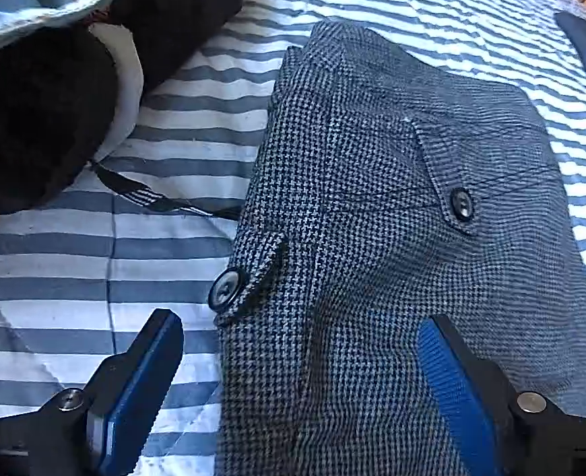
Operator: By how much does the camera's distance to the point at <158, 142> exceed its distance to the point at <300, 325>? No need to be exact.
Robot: 5 cm
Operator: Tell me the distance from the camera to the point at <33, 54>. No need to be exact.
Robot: 12 cm
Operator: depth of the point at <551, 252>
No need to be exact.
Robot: 21 cm
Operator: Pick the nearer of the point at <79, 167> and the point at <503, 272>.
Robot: the point at <79, 167>
